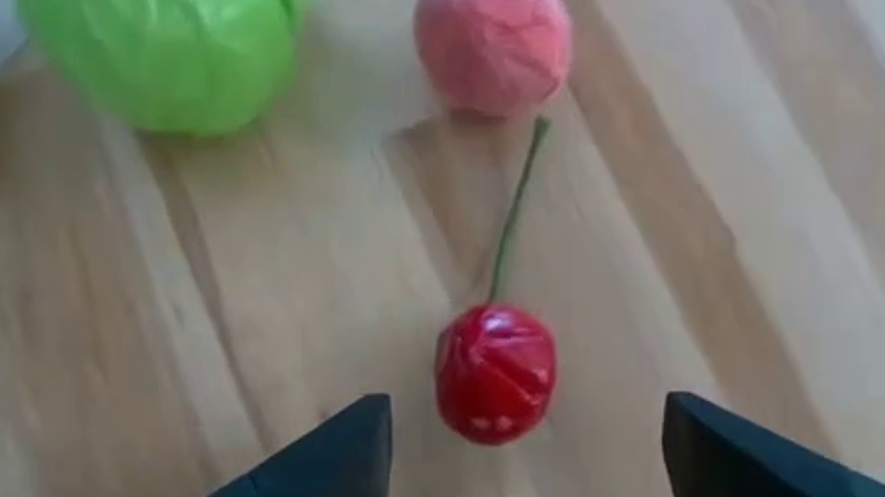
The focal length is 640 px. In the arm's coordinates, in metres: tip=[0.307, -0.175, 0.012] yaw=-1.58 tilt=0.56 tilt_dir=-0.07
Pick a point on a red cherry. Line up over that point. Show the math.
Red cherry: pixel (496, 372)
Spot straight below the gripper: (531, 421)
Error right in the picture ≈ -0.006 m
Error up in the picture ≈ 0.009 m
Picture right, in the arm's axes = (cos(yaw), sin(yaw)) = (cos(-1.58), sin(-1.58)) = (-0.009, -1.000)
Picture up, in the arm's axes = (-sin(yaw), cos(yaw)) = (1.000, -0.009)
Move = error right * picture right + error up * picture up = -0.006 * (-0.009, -1.000) + 0.009 * (1.000, -0.009) = (0.009, 0.006) m
New position = tip + move = (0.307, -0.175) + (0.009, 0.006) = (0.316, -0.169) m
Length of the move = sqrt(0.009^2 + 0.006^2) = 0.011 m
Lined up before moving (within 0.02 m)? 0.011 < 0.02, so yes
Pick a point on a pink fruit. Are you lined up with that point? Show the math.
Pink fruit: pixel (494, 34)
Spot straight below the gripper: (531, 421)
Error right in the picture ≈ -0.007 m
Error up in the picture ≈ 0.071 m
Picture right, in the arm's axes = (cos(yaw), sin(yaw)) = (cos(-1.58), sin(-1.58)) = (-0.009, -1.000)
Picture up, in the arm's axes = (-sin(yaw), cos(yaw)) = (1.000, -0.009)
Move = error right * picture right + error up * picture up = -0.007 * (-0.009, -1.000) + 0.071 * (1.000, -0.009) = (0.071, 0.006) m
New position = tip + move = (0.307, -0.175) + (0.071, 0.006) = (0.378, -0.169) m
Length of the move = sqrt(0.071^2 + 0.006^2) = 0.071 m
Lined up (within 0.02 m)? 0.071 >= 0.02, so no
